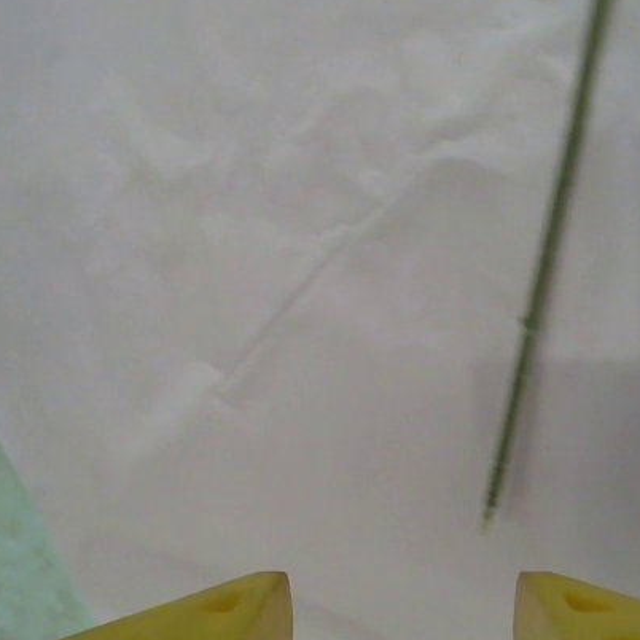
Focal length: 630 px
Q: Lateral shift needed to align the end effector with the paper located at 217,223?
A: Approximately 66 millimeters to the left.
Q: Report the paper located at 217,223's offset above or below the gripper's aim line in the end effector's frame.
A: About 21 millimeters up.
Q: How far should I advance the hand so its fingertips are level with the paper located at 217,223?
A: I'd say 158 millimeters.
